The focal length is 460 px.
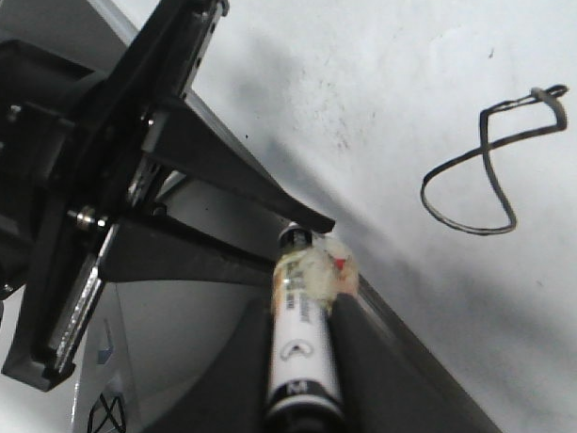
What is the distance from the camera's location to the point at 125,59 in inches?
6.21

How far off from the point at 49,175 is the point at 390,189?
0.486ft

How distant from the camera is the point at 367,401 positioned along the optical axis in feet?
0.227

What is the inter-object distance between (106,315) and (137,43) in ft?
1.175

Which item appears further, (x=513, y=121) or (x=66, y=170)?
(x=513, y=121)

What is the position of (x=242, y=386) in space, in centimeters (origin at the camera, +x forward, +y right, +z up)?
(7.5, -0.7, -2.7)

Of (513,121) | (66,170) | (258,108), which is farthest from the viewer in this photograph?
(258,108)

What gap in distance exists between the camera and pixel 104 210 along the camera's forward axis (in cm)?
15.3

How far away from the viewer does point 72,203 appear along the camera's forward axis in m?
0.151

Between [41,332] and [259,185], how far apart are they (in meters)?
0.093

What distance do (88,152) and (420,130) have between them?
0.136 meters

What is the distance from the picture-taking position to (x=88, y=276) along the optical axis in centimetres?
16.9

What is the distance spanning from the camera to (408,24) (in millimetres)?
198

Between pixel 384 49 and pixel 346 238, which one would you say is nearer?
pixel 384 49

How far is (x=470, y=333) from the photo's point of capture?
0.210m

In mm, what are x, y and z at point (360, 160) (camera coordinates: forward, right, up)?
(235, 37, 29)

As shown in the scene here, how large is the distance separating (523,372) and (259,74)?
20.8 centimetres

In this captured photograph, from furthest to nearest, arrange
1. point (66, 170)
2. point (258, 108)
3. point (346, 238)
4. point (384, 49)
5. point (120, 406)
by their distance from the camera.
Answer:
1. point (120, 406)
2. point (258, 108)
3. point (346, 238)
4. point (384, 49)
5. point (66, 170)

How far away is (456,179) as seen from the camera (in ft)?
0.648

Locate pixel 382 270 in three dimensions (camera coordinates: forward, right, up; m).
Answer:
(0.240, 0.049, -0.028)

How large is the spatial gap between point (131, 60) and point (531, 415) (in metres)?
0.212

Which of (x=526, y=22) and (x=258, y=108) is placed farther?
(x=258, y=108)

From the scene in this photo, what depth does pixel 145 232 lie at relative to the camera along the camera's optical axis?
0.506 feet
